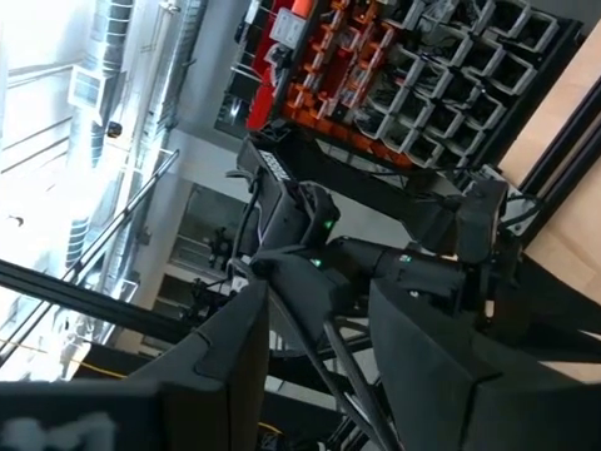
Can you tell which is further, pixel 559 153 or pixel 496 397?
pixel 559 153

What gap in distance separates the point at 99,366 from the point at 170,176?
333.2 centimetres

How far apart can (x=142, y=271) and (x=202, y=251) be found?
0.792m

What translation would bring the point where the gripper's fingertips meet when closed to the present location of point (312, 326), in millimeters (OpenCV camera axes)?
(3, 46, 155)

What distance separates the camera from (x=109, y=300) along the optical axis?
68.7cm

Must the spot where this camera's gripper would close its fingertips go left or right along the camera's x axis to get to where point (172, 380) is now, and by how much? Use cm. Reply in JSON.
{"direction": "left", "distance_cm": 2.3}

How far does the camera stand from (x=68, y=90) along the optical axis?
12.988 ft

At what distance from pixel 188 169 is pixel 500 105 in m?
4.088

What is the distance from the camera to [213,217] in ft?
17.240

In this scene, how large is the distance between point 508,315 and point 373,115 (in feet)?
6.606

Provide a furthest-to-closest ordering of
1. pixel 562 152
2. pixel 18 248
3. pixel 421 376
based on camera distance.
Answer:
pixel 18 248
pixel 562 152
pixel 421 376

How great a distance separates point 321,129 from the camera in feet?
8.424

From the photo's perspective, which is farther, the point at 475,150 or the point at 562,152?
the point at 475,150

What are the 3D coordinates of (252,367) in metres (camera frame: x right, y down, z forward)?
(-0.009, 0.027, 0.077)

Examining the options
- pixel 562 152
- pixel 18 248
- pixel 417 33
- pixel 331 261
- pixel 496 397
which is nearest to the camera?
pixel 496 397

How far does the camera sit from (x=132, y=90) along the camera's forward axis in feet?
14.949

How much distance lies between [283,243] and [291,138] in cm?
25.8

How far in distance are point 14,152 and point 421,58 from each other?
11.366 feet

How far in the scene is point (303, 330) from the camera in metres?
0.269

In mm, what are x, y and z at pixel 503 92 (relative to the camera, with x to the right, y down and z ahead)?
(960, -632, 1978)

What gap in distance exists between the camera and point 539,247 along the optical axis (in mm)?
603

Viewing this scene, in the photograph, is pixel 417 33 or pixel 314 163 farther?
pixel 417 33

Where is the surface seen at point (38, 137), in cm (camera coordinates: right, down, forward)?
(-251.8, -84.8, 375.0)

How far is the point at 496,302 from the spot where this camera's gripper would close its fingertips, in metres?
0.190

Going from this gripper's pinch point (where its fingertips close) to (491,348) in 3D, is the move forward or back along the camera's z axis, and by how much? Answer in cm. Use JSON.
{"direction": "back", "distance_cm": 4.0}

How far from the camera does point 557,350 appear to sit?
27.1 centimetres

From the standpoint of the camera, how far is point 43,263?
13.842ft
